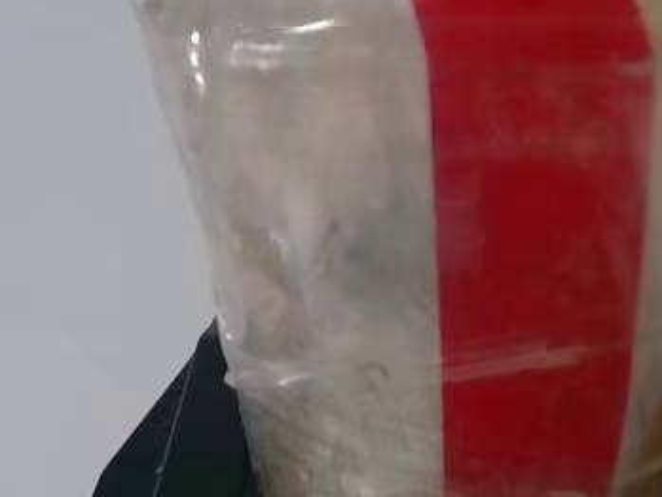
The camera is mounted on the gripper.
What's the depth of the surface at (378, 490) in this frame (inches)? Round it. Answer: 3
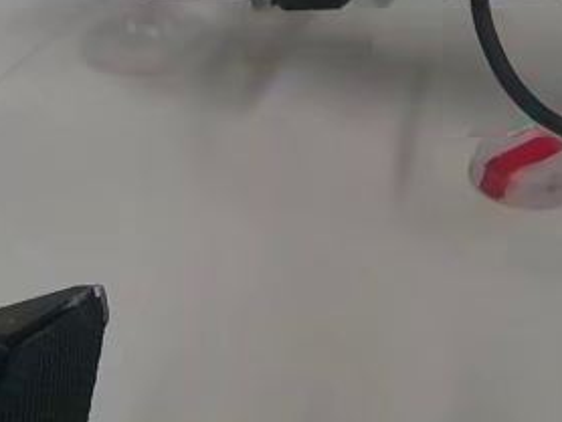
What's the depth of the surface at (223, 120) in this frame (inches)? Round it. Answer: 14
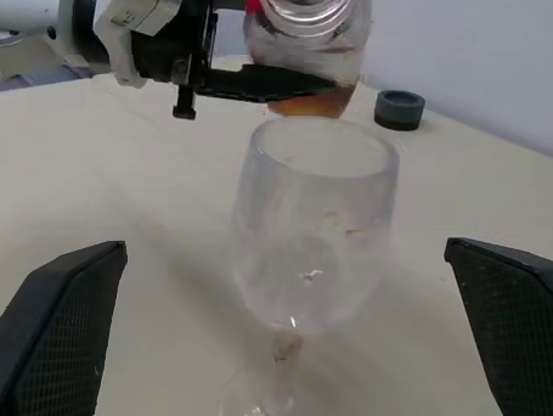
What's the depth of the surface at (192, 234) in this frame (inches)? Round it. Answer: 16
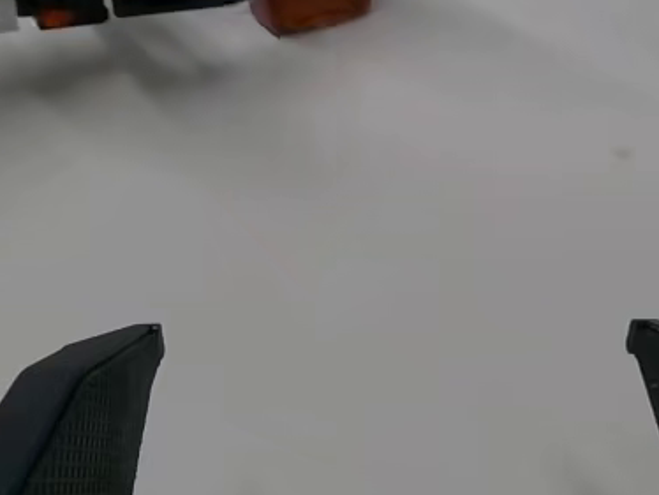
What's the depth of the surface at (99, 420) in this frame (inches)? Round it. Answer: 3
